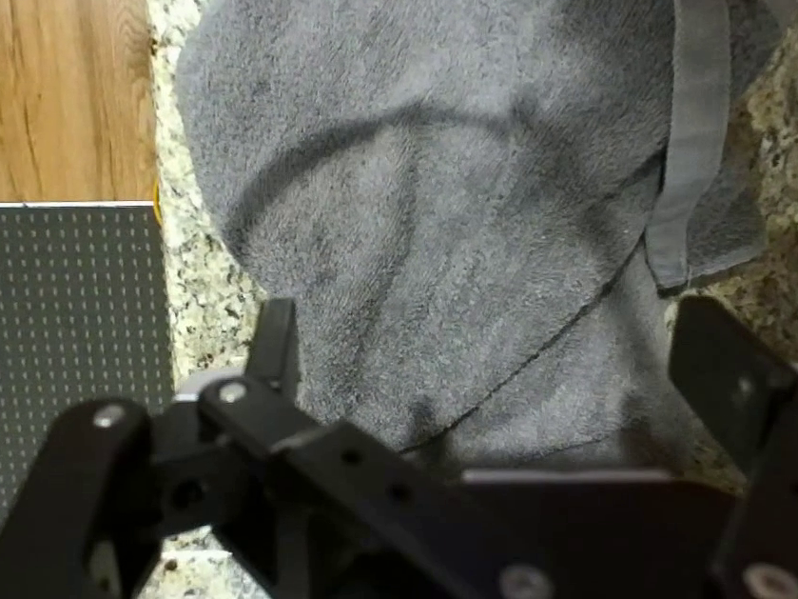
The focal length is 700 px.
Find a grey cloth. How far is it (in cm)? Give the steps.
Location: (441, 67)
Endpoints: (202, 189), (744, 189)
Size in pixels = 744 − 202 = 542 px
True size ≈ 26.5 cm
Depth = focal length × true size ÷ size in pixels = 700 × 26.5 ÷ 542 = 34.2 cm
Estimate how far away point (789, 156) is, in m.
0.387
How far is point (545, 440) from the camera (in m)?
0.345
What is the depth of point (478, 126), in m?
0.331
